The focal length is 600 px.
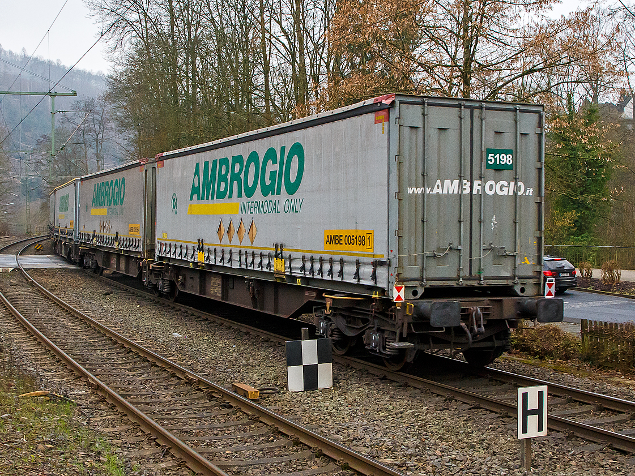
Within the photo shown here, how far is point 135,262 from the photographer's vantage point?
1892cm

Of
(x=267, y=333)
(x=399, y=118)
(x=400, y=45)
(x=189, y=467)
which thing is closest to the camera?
(x=189, y=467)

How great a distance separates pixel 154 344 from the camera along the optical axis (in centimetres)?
1140

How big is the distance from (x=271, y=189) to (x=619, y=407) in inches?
254

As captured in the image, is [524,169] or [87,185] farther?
[87,185]

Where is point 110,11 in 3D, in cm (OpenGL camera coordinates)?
(-999, 1092, -2896)

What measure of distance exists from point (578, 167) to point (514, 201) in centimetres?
2262

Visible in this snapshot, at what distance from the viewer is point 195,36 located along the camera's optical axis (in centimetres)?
2734

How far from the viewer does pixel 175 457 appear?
578 centimetres

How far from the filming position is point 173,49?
26875 millimetres

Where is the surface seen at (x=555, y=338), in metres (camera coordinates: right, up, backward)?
(4.20, -1.78, -10.59)

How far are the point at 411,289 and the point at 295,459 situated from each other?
9.29 ft

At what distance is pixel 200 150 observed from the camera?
13.7m

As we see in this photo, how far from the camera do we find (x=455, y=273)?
796 cm

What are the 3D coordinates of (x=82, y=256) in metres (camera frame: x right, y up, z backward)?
(-10.65, -0.85, -27.21)

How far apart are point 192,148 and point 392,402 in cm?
867

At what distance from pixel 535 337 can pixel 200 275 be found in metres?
7.72

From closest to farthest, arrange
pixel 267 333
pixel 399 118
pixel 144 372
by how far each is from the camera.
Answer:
pixel 399 118, pixel 144 372, pixel 267 333

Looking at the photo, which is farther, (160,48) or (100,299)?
(160,48)

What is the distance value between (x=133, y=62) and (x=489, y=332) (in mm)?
25512

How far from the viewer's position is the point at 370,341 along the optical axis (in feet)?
27.2

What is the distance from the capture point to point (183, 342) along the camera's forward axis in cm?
1163

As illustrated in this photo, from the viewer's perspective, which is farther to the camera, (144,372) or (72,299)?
(72,299)
